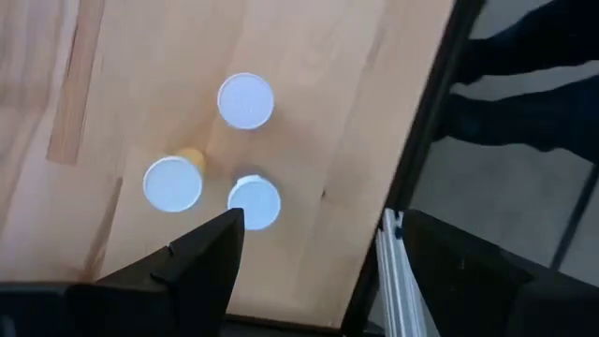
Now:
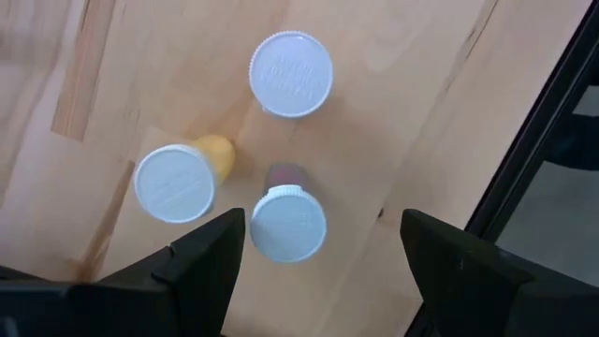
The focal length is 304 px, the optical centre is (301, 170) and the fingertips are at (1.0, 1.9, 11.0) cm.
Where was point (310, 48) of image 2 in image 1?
[256, 83]
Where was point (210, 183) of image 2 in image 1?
[199, 181]
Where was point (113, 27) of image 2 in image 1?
[95, 73]
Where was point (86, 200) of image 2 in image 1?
[82, 214]
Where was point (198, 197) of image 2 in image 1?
[191, 192]
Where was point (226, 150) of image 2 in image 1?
[199, 158]
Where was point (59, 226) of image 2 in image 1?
[59, 239]
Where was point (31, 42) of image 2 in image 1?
[23, 89]
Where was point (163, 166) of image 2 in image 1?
[164, 172]
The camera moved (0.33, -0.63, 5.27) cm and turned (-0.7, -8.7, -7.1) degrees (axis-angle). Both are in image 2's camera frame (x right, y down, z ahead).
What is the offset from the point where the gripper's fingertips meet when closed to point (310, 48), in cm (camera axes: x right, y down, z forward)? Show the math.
In image 1: (256, 83)
Lens distortion: small
With the camera's turn undone = (256, 83) rotated by (0.7, 8.7, 7.1) degrees = (314, 78)
Parallax in y = 78 - 48 = 30 px
Pixels from centre = 78 - 170 = -92 px
Depth = (focal length * move down - pixels from centre * move ahead) / parallax = (304 * (-0.63) - (-92) * 5.27) / 30 = (-191.52 - (-484.84)) / 30 = 293.32 / 30 = 9.8 cm
Right of the camera = (x - centre x) * depth / focal length = (310 - 301) * 9.8 / 304 = 0.3 cm
Down from the camera = (y - centre y) * depth / focal length = (48 - 170) * 9.8 / 304 = -3.9 cm
From the fingertips = (right, down, depth) - fingertips = (0.3, -3.9, 9.8) - (1.0, 1.9, 11.0) = (-0.7, -5.8, -1.2) cm
Between the fingers? no
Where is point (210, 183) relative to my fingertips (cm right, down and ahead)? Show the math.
In image 1: (199, 181)
Lens distortion: small
With the camera's turn undone = (199, 181) rotated by (0.7, 8.7, 7.1) degrees = (248, 168)
Parallax in x = 248 - 210 = 38 px
Pixels from centre = 248 - 301 = -53 px
Depth = (focal length * move right - pixels from centre * move ahead) / parallax = (304 * 0.33 - (-53) * 5.27) / 38 = (100.32 - (-279.31)) / 38 = 379.63 / 38 = 10.0 cm
Right of the camera = (x - centre x) * depth / focal length = (210 - 301) * 10.0 / 304 = -3.0 cm
Down from the camera = (y - centre y) * depth / focal length = (183 - 170) * 10.0 / 304 = 0.4 cm
From the fingertips = (right, down, depth) - fingertips = (-3.0, 0.4, 10.0) - (1.0, 1.9, 11.0) = (-4.0, -1.5, -1.0) cm
Between the fingers? maybe
